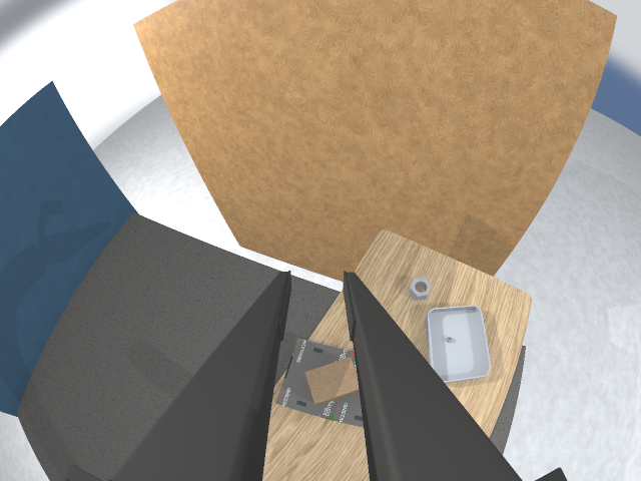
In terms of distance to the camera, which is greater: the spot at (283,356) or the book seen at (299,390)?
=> The spot at (283,356).
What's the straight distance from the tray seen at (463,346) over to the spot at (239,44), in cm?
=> ~82.0 cm.
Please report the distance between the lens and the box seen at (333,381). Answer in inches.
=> ~14.5 in.
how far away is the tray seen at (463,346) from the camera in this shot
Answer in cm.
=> ~43.1 cm.
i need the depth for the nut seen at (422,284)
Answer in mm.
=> ~512 mm.
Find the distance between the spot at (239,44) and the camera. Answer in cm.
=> ~52.1 cm.
